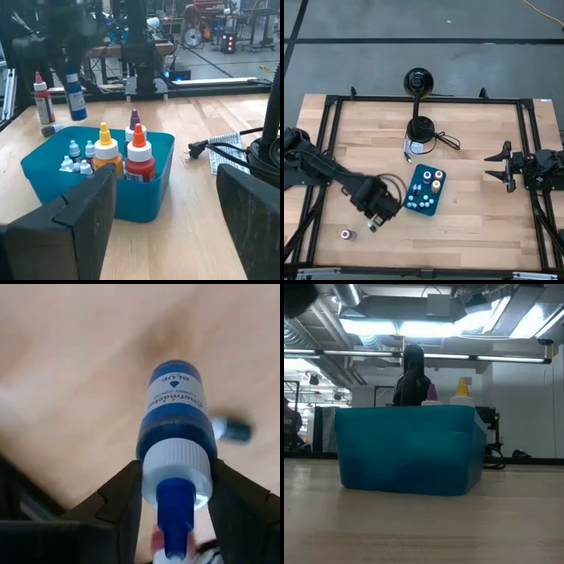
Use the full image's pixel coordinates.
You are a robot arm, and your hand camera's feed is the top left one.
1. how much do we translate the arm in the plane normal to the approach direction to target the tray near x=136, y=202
0.8 inches left / 4.3 inches down
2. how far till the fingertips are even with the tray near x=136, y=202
Approx. 5.7 inches
